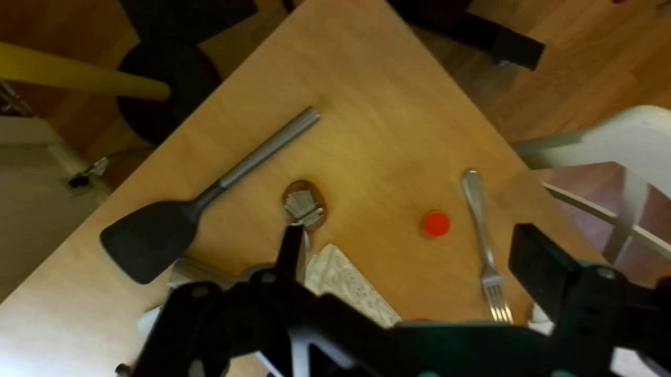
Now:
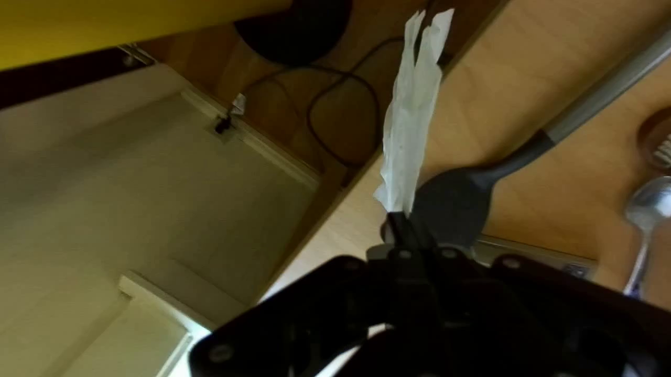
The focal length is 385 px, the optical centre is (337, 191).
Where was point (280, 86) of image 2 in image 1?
hidden
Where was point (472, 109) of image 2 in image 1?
[187, 160]
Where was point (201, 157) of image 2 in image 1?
[37, 203]
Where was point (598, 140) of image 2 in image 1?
[263, 196]
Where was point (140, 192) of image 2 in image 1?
out of view
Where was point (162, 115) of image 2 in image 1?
[14, 158]
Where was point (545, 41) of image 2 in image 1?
[230, 125]
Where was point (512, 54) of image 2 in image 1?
[212, 129]
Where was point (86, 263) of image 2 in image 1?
out of view
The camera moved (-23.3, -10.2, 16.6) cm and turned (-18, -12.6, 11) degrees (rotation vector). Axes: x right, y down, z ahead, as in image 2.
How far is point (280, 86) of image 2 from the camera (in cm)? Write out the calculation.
In image 1: hidden, so can't triangulate
Depth: about 125.0 cm
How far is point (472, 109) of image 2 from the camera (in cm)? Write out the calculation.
In image 1: (187, 160)
Lens distortion: small
With the camera's turn undone = (187, 160) rotated by (18, 12.6, -11) degrees = (257, 60)
Parallax in x = 257 - 472 = -215 px
Pixels from centre = 257 - 337 = -80 px
Depth = (focal length * move right - pixels from centre * move ahead) / parallax = (385 * (-23.3) - (-80) * 16.6) / (-215) = (-8970.5 - (-1328)) / (-215) = -7642.5 / (-215) = 35.5 cm
